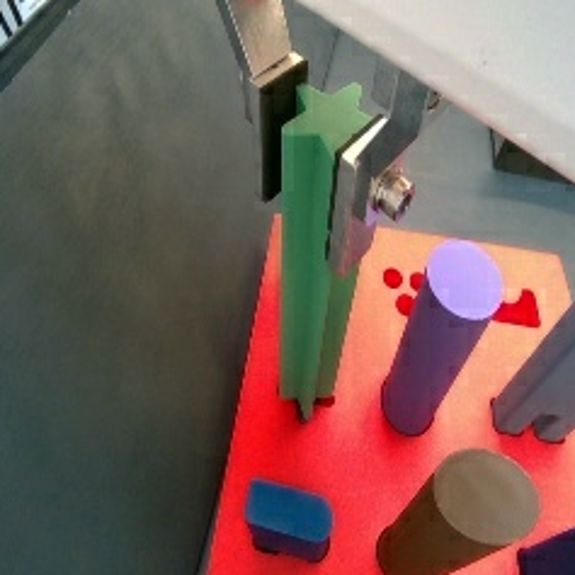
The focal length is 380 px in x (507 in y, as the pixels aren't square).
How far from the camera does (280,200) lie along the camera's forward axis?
370mm

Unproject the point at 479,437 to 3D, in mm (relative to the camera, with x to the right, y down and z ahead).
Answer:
(119, 70, 234)

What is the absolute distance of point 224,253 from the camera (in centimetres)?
30.7

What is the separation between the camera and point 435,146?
1.420 feet

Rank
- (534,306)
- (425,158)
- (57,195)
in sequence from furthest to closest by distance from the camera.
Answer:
1. (425,158)
2. (534,306)
3. (57,195)

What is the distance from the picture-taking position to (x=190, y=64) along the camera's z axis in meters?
0.318

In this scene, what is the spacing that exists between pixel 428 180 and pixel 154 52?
0.284 m

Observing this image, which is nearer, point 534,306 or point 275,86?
point 275,86

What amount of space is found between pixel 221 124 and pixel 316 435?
8.40 inches

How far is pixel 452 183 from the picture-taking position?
40.6cm

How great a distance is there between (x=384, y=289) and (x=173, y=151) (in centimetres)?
17.7

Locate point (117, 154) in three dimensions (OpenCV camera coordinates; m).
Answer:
(-0.114, -0.067, 0.254)

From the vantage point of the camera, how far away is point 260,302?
0.279 m

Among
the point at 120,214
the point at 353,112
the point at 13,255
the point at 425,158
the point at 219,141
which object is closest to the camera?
the point at 353,112

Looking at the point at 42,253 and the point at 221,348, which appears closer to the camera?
the point at 42,253

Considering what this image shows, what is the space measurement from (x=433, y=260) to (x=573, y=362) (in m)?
0.080

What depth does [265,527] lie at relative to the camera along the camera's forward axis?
0.167 meters

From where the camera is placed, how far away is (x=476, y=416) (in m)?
0.240

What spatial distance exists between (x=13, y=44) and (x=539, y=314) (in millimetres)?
405

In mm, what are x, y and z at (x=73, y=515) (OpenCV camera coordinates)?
(-112, 90, 197)

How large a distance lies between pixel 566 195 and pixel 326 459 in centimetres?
35.2

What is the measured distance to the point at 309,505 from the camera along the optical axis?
6.70 inches
